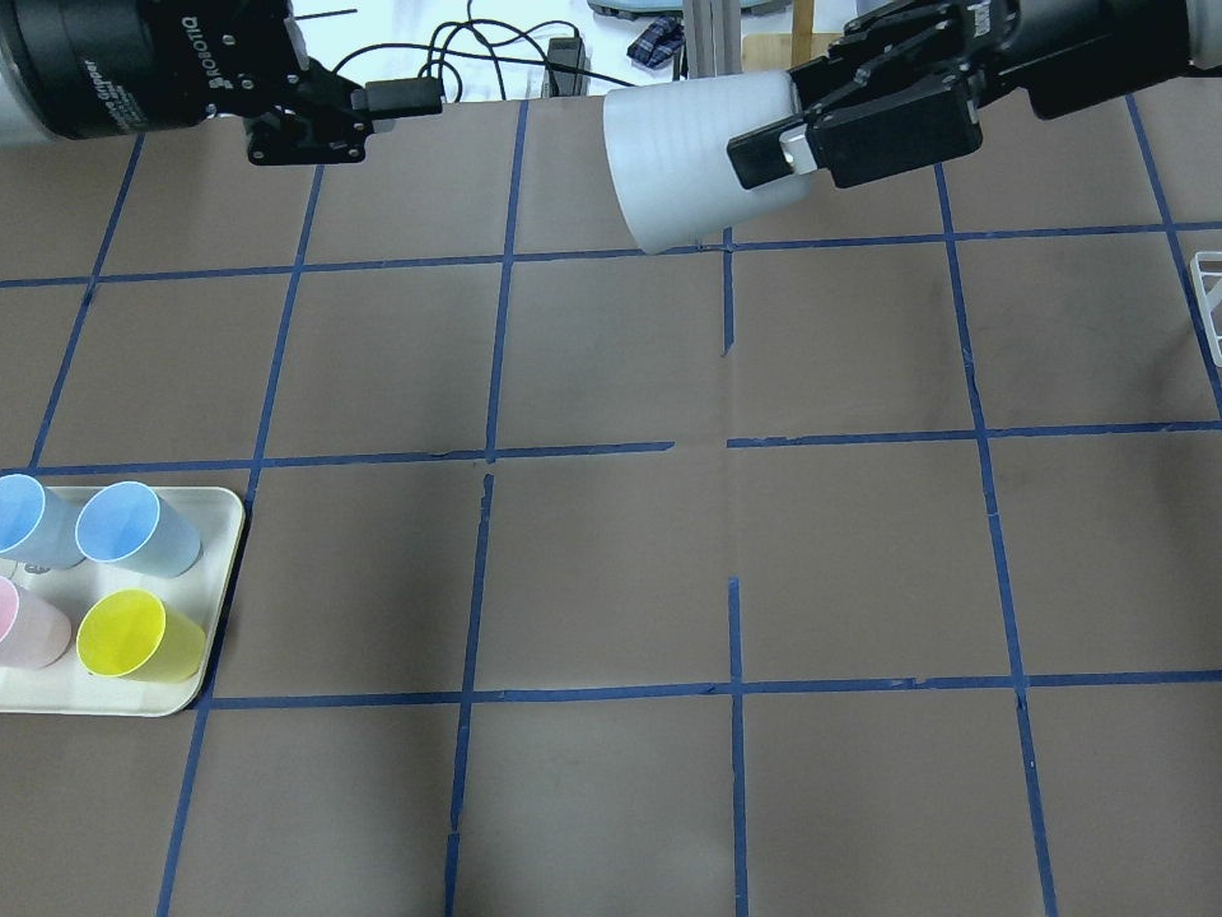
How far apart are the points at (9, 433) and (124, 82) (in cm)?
74.9
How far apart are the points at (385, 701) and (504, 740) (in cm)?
11.7
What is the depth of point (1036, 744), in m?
0.752
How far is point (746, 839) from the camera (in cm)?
73.4
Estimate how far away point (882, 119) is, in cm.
33.4
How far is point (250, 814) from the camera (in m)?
0.767
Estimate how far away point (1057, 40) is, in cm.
33.0
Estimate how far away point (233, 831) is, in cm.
76.2
